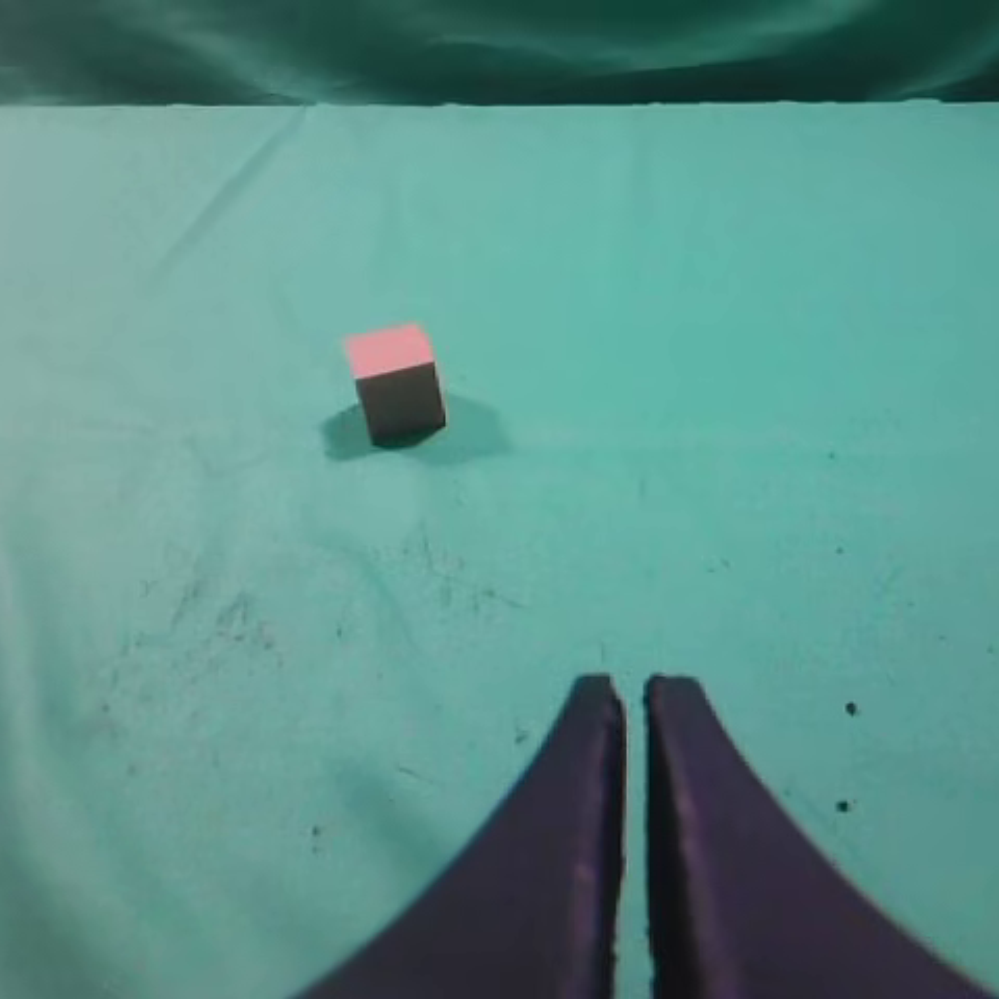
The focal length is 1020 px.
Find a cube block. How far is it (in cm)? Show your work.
Location: (394, 369)
Edge pixels: (384, 331), (411, 438)
Size in the image = √((411 − 384)² + (438 − 331)²) = 110 px
True size ≈ 4.3 cm
Distance from the camera = focal length × true size / size in the image = 1020 × 4.3 / 110 = 39.9 cm
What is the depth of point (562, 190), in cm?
57.3
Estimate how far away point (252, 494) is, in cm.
37.8
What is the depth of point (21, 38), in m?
0.695
